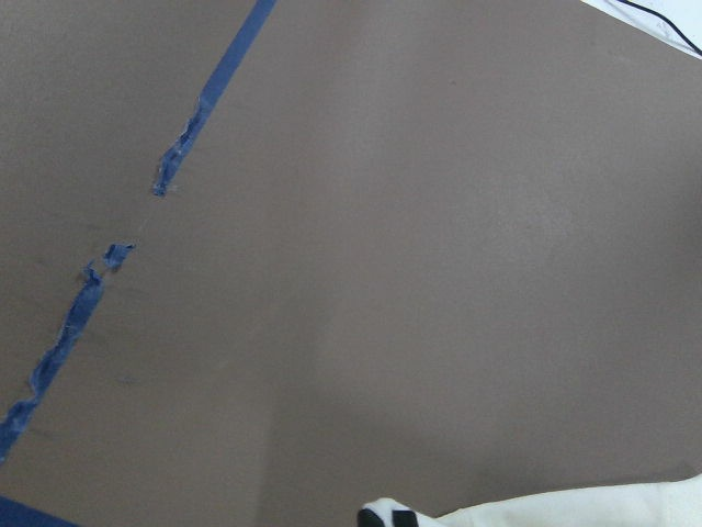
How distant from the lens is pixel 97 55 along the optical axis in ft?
0.866

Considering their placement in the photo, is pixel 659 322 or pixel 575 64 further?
pixel 575 64

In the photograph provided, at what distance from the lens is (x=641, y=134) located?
329 mm

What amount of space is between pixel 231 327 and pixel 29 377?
84 mm

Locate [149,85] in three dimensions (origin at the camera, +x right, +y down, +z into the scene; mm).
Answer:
(-105, -94, 265)

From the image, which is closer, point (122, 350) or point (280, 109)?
point (122, 350)

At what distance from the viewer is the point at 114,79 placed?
261mm

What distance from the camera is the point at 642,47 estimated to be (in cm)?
35.6

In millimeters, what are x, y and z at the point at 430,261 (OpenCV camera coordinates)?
(41, -2, 267)

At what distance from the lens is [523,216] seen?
0.289 meters

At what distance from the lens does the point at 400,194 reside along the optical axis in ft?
0.905

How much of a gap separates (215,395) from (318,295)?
65mm

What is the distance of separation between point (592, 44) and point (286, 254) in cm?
26.1

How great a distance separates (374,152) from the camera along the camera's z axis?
0.922 ft

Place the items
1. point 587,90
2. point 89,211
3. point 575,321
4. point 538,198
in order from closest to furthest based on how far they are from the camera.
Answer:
point 89,211
point 575,321
point 538,198
point 587,90

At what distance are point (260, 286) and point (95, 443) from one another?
9.4 centimetres

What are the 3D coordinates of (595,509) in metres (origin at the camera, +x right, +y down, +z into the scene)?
(0.115, 0.115, 0.241)

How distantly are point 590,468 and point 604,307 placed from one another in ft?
0.280

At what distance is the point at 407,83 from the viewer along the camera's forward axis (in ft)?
0.987

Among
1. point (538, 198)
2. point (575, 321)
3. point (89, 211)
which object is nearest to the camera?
point (89, 211)

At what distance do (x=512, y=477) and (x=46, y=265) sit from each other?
0.766ft

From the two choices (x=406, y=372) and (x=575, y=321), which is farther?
(x=575, y=321)

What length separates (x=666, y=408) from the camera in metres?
0.269
